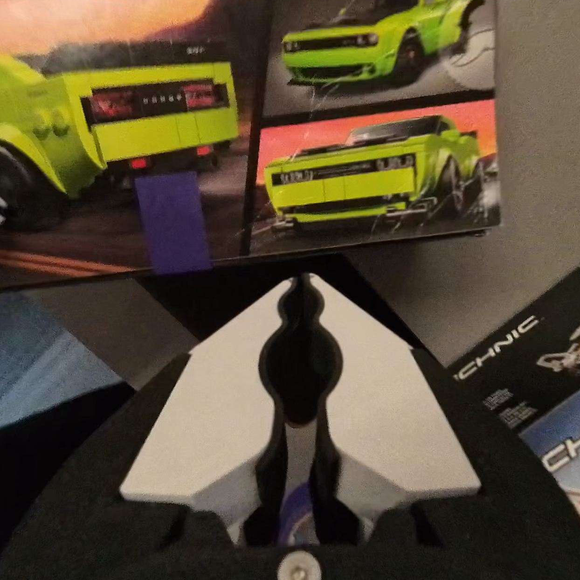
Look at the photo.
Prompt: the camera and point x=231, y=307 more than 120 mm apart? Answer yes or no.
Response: Yes.

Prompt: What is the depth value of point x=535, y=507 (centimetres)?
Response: 5.8 cm.

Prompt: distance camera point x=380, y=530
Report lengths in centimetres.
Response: 5.5 cm.

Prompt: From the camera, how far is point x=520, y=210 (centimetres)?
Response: 24.5 cm.

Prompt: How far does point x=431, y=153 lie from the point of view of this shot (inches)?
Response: 5.9 in.

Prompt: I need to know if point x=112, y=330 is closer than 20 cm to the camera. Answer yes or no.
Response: No.

